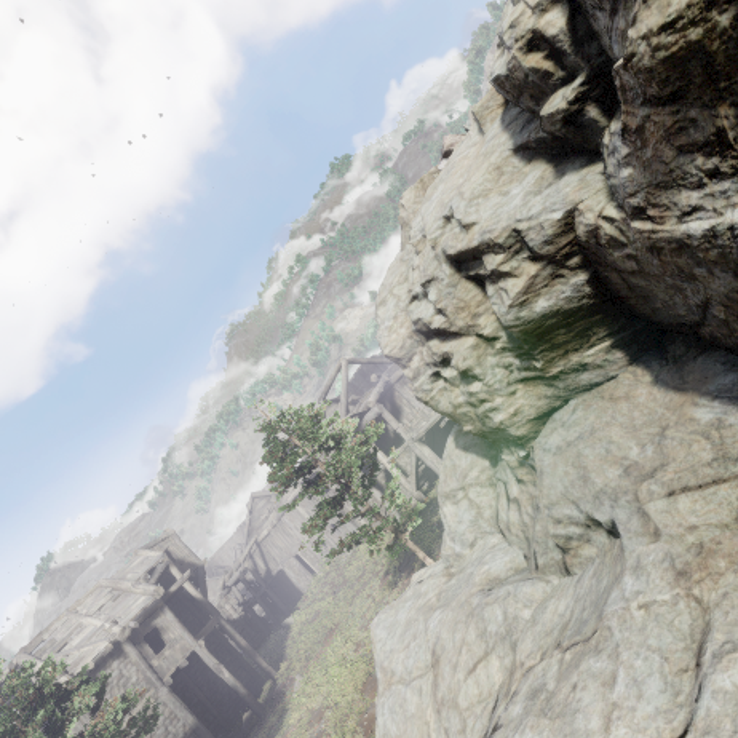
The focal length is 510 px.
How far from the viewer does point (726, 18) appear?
2754mm

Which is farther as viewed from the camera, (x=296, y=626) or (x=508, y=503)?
(x=296, y=626)

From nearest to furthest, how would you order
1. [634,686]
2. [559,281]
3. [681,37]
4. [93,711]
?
[681,37] → [634,686] → [559,281] → [93,711]

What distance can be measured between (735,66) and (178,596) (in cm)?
3332

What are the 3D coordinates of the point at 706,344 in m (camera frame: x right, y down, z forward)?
(3.60, -0.31, 5.89)

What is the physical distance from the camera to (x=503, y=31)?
5.08 m

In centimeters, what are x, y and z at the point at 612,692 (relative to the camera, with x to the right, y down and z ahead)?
(206, 274, 489)

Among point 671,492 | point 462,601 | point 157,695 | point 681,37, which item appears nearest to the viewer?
point 681,37

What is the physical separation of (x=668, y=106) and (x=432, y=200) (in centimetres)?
502

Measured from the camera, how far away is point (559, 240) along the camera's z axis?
5.74 metres

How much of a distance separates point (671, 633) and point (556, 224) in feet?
12.9

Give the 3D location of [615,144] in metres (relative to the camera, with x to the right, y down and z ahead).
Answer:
(2.08, -1.93, 4.42)

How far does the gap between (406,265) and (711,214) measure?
6363mm

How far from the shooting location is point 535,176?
19.7 feet

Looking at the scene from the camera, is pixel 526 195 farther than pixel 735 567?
Yes

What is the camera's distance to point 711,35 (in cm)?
287

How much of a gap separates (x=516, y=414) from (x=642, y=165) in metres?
4.55

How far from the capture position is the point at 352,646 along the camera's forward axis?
774 inches

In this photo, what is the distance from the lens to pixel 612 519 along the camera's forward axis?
6.20 meters

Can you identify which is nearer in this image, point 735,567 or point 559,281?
point 735,567

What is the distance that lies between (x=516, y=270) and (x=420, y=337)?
3.17 meters

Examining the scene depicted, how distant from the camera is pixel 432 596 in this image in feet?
35.2

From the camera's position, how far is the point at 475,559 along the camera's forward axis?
33.9 feet
